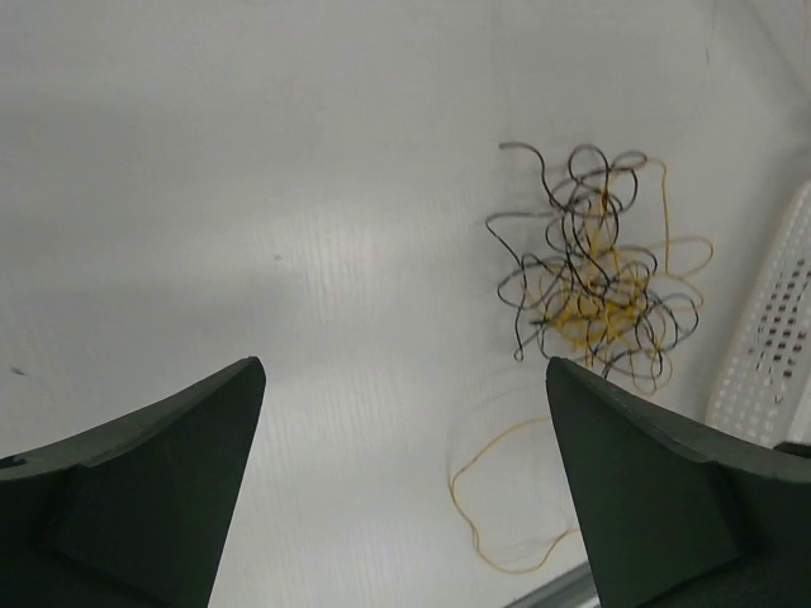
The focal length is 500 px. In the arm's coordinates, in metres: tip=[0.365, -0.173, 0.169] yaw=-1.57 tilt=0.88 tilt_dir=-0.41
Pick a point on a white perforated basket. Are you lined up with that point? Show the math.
White perforated basket: pixel (762, 395)
Spot straight below the gripper: (272, 319)
Offset right in the image: about 0.404 m
Offset up in the image: about -0.079 m
Image right, in the arm's axes = (cos(yaw), sin(yaw)) = (cos(-1.57), sin(-1.57)) = (0.001, -1.000)
Image up, in the arm's axes = (-sin(yaw), cos(yaw)) = (1.000, 0.001)
Move = offset right * image right + offset up * image up = 0.404 * (0.001, -1.000) + (-0.079) * (1.000, 0.001) = (-0.079, -0.404) m
New position = tip + move = (0.365, -0.173) + (-0.079, -0.404) = (0.286, -0.577) m
Length of the move = sqrt((-0.079)^2 + (-0.404)^2) = 0.412 m
Lined up (within 0.02 m)? 0.412 >= 0.02, so no
